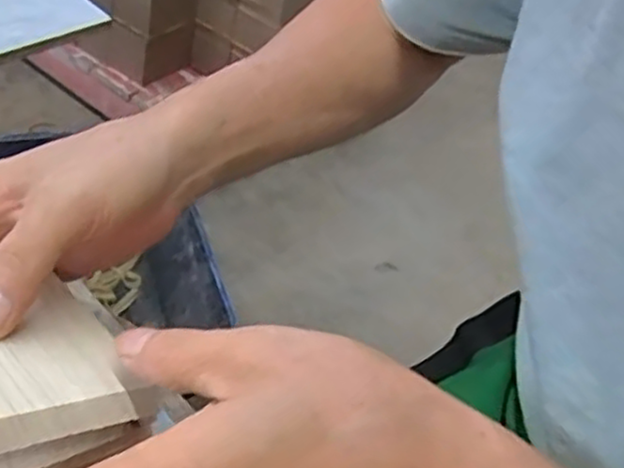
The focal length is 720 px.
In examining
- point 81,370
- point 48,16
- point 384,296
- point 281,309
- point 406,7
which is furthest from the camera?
point 384,296

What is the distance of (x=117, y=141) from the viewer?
27.7 cm

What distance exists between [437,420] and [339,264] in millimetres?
1185

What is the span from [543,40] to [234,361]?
0.595 ft

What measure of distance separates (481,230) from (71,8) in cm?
112.2

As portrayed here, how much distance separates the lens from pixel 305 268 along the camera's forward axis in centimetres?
136.6

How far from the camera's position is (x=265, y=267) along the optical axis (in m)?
1.304

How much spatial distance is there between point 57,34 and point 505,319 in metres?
0.385

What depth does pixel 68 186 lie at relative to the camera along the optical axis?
257 mm

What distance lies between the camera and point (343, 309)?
1.397 m

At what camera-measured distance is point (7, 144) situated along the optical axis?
4.073 feet

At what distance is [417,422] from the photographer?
0.222 metres

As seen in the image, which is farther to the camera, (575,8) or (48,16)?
(48,16)

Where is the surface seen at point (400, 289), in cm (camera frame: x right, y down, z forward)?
(16.3, 10.7, 145.7)

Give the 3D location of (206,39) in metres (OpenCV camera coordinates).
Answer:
(-0.232, -0.425, 1.544)

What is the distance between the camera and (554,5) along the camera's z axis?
11.80 inches

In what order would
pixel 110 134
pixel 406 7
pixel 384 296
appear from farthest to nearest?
pixel 384 296 > pixel 406 7 > pixel 110 134

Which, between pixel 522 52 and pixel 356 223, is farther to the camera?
pixel 356 223

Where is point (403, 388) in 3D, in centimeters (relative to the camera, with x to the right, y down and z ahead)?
(2.6, 4.7, 22.9)

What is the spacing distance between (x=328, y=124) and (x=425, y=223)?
1.140m

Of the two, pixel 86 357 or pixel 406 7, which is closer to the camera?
pixel 86 357

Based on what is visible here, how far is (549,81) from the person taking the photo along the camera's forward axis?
299 mm

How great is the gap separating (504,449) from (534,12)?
0.180 meters
